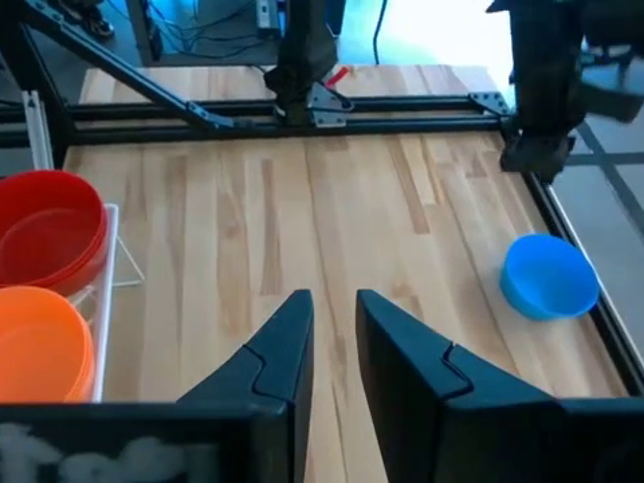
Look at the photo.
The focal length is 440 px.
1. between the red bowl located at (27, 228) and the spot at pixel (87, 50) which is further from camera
spot at pixel (87, 50)
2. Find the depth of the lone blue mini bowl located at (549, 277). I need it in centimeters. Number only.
61.1
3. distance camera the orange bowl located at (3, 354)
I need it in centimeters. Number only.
33.0
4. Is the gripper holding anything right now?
No, the gripper's jaws are open with nothing between them.
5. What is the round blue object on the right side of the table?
It is a blue bowl.
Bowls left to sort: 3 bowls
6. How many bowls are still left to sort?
There are 3 bowls left to sort.
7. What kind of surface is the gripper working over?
It is working over a light wooden tabletop with a visible striped grain.
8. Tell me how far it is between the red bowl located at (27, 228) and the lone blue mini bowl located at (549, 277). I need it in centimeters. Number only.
63.2
